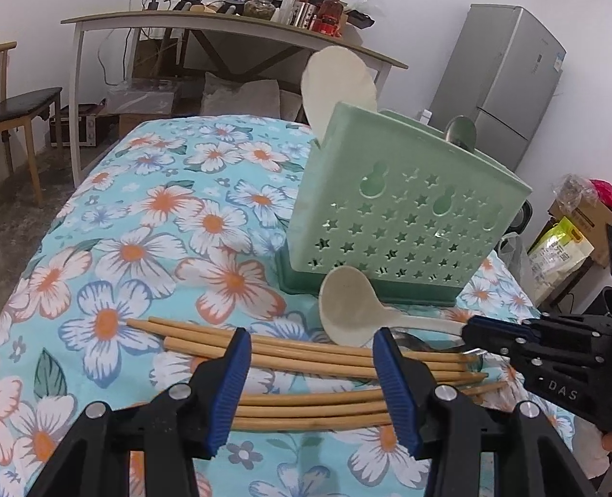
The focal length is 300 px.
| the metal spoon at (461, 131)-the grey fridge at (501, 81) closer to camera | metal spoon |
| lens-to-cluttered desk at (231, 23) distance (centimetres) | 68.4 |
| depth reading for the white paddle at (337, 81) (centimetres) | 15.2 |
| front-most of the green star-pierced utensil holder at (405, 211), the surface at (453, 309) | green star-pierced utensil holder at (405, 211) |
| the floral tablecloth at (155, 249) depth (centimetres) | 18.5 |
